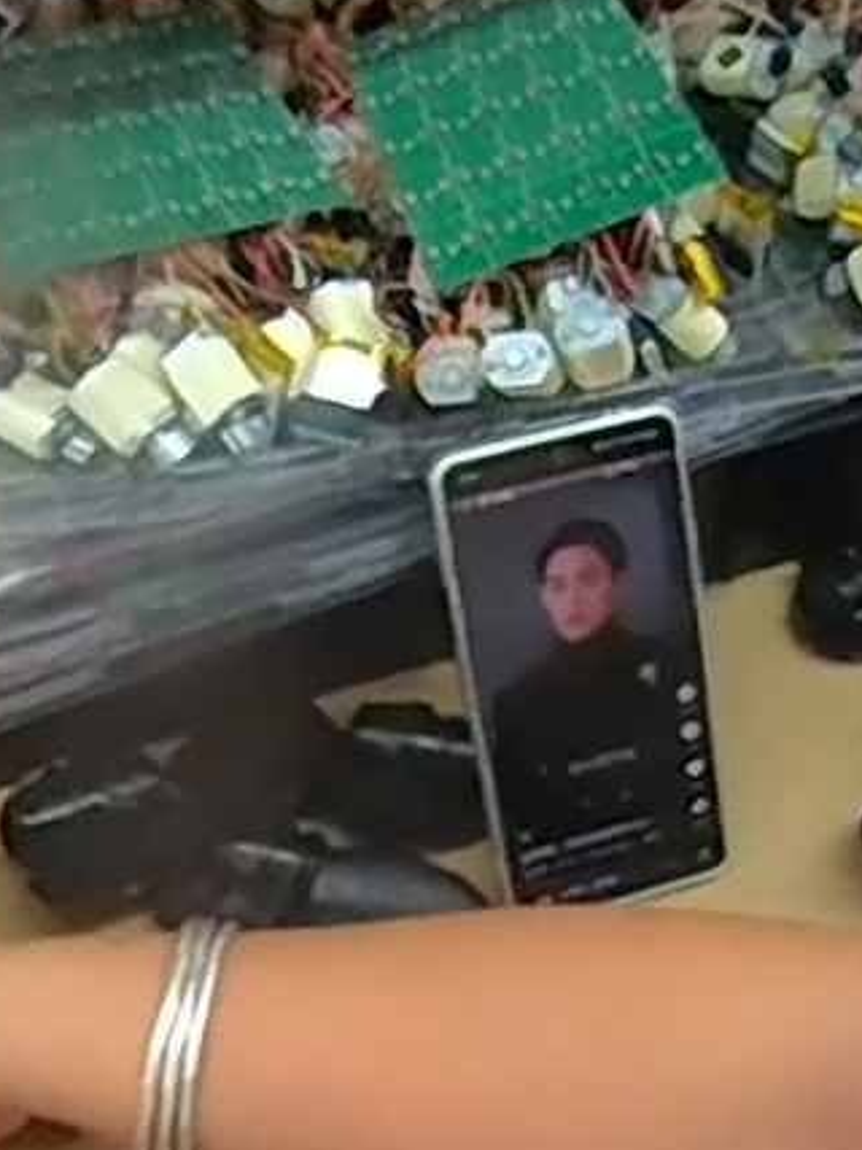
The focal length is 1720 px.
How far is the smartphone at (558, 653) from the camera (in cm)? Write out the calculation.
Edge pixels: (549, 426), (628, 899)
Real size parallel to the image plane ≈ 14.9 cm
Size in pixels = √((628 - 549)² + (899 - 426)²) = 480 px
Distance = focal length × real size / size in pixels = 1720 × 14.9 / 480 = 53.4 cm
